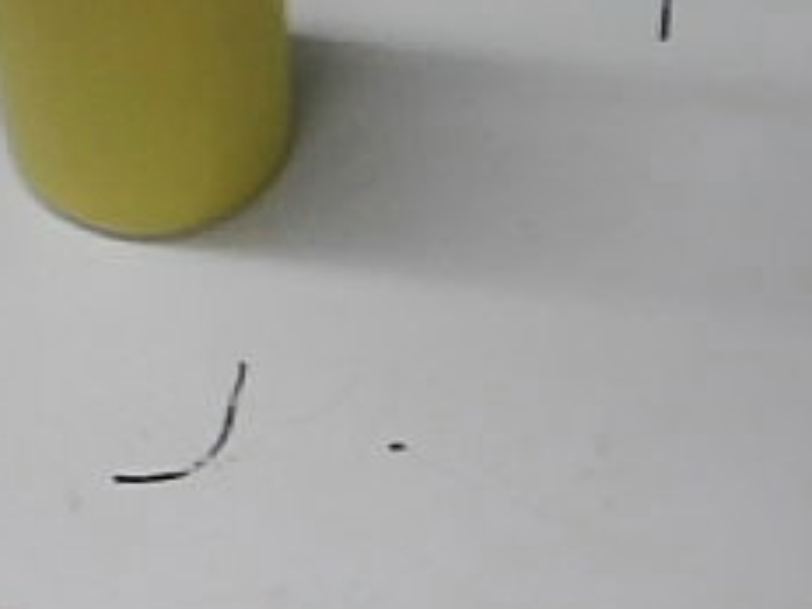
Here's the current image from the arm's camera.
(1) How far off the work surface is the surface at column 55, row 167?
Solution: 1.9 cm.
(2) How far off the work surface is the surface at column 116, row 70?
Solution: 5.6 cm.
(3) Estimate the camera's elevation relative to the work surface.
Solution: 31.2 cm.
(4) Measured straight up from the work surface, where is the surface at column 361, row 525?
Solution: 0.0 cm.
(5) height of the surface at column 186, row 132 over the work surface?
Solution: 3.4 cm.
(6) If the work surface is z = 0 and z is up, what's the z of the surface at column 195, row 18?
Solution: 6.6 cm.
